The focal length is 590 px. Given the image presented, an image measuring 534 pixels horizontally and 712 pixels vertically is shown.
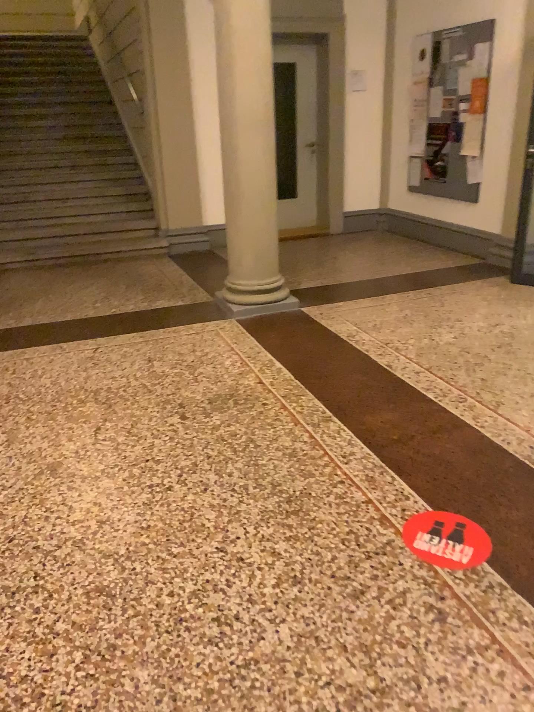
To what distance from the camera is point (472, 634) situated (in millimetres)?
1672

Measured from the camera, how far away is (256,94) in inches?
155

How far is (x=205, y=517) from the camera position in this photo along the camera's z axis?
219cm

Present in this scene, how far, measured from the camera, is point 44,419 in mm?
2908

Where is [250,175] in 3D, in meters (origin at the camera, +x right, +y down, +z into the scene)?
(-0.11, -1.21, 4.11)

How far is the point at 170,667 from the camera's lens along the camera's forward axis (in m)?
1.60

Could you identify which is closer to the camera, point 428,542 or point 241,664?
point 241,664

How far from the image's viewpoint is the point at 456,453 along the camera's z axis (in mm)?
2539

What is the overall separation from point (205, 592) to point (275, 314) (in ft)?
8.86

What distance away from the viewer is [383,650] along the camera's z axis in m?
1.63

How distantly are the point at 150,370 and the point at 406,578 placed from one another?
2036 millimetres

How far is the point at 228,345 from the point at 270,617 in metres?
2.22

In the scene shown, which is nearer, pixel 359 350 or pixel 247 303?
pixel 359 350

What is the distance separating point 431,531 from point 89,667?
1187 millimetres

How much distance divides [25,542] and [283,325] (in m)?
2.40

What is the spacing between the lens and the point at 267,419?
2.87m

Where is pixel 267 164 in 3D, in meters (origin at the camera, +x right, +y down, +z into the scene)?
(0.01, -1.29, 4.14)

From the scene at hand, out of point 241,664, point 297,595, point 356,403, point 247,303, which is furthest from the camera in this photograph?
point 247,303

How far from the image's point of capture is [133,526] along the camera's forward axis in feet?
7.05

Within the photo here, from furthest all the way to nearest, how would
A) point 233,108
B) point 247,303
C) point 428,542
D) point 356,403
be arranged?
point 247,303 > point 233,108 > point 356,403 > point 428,542

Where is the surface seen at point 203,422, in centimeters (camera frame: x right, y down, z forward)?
(-30, 36, 285)

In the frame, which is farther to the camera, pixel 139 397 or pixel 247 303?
pixel 247 303

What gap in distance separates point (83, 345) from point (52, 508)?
1.79 m
